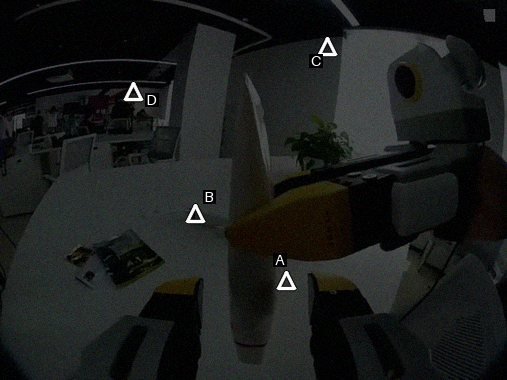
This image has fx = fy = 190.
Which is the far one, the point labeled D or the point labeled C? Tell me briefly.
That would be the point labeled D.
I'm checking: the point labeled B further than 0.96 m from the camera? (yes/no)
No
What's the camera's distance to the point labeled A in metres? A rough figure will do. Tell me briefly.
Looks like 0.3 m.
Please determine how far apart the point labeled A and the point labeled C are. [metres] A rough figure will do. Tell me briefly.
approx 3.1 m
